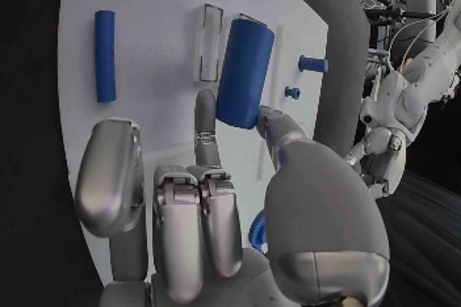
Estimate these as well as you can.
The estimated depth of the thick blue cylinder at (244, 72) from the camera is 114 millimetres.
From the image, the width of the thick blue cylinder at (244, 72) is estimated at 30 millimetres.
